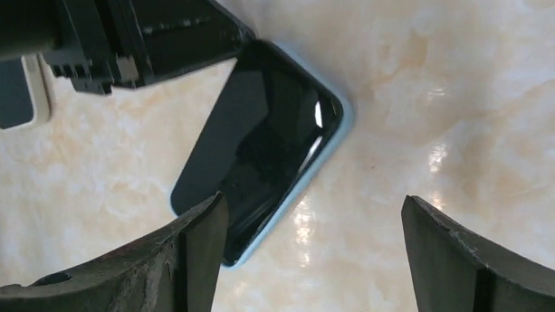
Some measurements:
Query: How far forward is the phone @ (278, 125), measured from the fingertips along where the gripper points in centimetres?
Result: 8.1
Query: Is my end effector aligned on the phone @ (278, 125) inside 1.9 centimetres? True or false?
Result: false
